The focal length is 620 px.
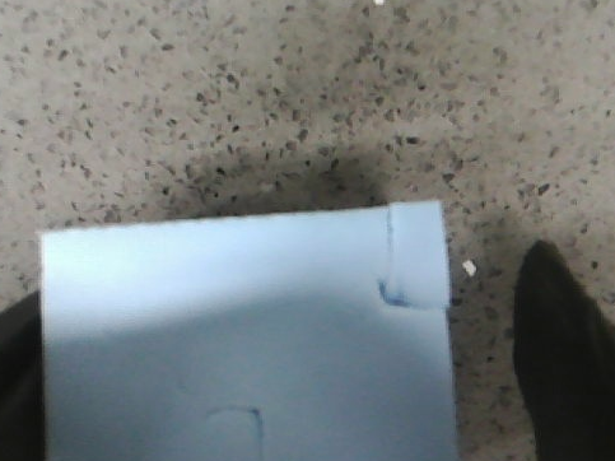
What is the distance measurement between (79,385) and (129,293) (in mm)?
14

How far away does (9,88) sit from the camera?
0.15 meters

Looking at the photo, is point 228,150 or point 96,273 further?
point 228,150

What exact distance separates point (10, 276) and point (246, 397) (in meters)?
0.09

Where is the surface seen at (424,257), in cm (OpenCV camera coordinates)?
(1.7, 0.4, 9.1)

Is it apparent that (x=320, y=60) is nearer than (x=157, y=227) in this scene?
No

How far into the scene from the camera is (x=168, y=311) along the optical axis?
93 millimetres

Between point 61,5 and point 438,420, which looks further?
point 61,5

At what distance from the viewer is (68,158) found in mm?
154

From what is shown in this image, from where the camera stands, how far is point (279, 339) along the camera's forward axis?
0.09 m

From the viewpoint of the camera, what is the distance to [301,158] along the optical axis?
151 mm

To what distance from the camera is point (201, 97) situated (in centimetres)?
15.3

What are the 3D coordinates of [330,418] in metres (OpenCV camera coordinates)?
(0.003, 0.027, 0.092)

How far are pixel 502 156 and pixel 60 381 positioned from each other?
0.11m

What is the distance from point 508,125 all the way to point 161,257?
0.10m

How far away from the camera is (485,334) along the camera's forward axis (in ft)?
0.49

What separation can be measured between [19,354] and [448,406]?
0.193 feet

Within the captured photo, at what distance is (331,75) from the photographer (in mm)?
151

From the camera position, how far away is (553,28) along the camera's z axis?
14.9 centimetres

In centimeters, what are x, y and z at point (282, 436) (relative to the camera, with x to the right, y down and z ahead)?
(-0.4, 2.9, 9.2)

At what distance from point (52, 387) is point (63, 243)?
0.02m
